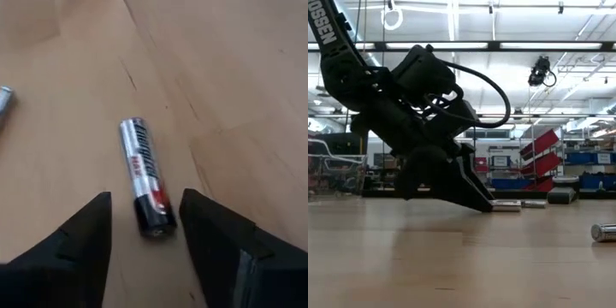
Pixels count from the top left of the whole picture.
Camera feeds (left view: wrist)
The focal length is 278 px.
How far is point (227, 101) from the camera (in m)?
0.120
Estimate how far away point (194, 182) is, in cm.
10.6
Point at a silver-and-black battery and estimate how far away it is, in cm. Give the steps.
Location: (144, 174)
Edges: (134, 117), (160, 237)
Apparent size = sqrt((160 - 134)^2 + (237 - 117)^2) = 123 px
True size ≈ 4.9 cm
Depth = focal length * true size / apparent size = 278 * 4.9 / 123 = 11.1 cm
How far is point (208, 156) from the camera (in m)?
0.109
